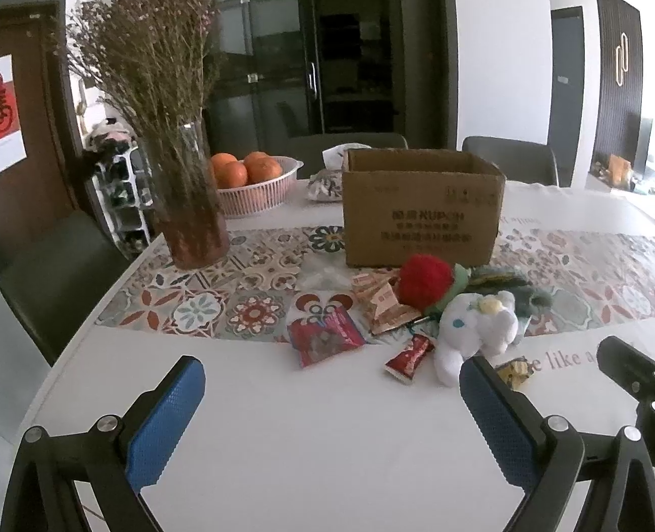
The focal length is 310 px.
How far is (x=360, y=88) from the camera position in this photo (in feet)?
5.204

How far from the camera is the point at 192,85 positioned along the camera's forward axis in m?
0.377

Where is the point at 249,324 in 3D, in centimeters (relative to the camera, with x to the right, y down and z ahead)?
(-10.5, 7.8, 39.9)

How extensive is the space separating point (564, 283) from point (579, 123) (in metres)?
3.027

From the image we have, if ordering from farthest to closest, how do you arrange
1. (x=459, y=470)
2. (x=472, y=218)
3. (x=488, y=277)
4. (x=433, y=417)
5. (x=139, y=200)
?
1. (x=139, y=200)
2. (x=472, y=218)
3. (x=488, y=277)
4. (x=433, y=417)
5. (x=459, y=470)

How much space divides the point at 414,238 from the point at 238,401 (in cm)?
32.2

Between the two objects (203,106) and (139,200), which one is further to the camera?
(139,200)

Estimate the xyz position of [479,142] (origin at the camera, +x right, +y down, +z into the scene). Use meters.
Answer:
(0.471, -0.385, 0.827)

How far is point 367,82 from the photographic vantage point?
1565mm

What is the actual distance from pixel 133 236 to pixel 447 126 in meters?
2.070

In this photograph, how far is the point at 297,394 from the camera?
307mm

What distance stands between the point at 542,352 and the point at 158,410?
0.399 meters

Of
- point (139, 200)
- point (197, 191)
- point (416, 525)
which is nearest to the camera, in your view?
point (416, 525)

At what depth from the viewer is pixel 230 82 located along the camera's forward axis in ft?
4.969

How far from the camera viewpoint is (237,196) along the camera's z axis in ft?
2.113

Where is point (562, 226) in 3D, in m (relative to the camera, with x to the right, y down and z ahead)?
(0.540, -0.094, 0.561)

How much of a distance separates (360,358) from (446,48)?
163.0cm

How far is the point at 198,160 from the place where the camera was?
452 millimetres

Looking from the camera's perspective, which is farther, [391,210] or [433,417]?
[391,210]

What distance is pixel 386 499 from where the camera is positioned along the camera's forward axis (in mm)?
206

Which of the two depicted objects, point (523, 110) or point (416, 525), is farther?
point (523, 110)

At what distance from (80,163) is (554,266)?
2.213 m

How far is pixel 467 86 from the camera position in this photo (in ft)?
4.295
